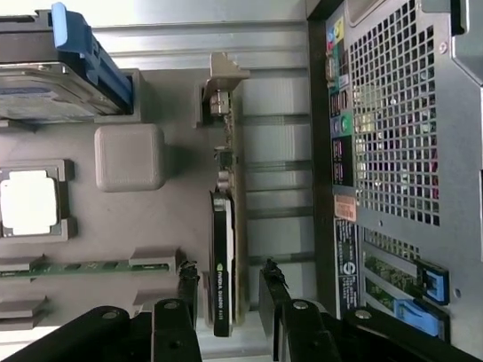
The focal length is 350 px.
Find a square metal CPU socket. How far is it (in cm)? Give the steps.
Position in the image: (33, 188)
Edges: (32, 160), (35, 242)
Size in pixels = √((35 − 32)² + (242 − 160)²) = 82 px
Actual size ≈ 6.4 cm
Depth = focal length × actual size / size in pixels = 350 × 6.4 / 82 = 27.3 cm
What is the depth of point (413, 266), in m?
0.18
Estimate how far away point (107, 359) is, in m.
0.09
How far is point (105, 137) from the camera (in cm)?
14.8
